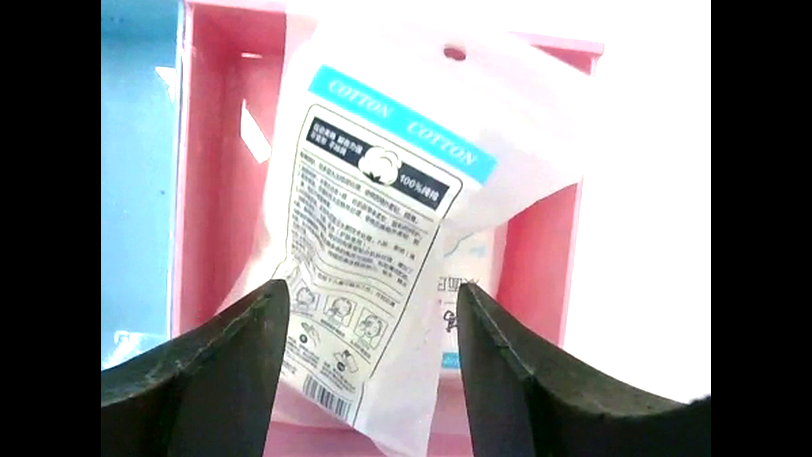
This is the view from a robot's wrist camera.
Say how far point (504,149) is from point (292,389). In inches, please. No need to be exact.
5
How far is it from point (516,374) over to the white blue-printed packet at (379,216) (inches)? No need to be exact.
3
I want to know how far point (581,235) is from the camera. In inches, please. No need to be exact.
11
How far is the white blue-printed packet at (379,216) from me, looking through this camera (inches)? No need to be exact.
6
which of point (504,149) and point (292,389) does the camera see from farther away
point (292,389)
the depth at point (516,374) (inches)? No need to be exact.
3
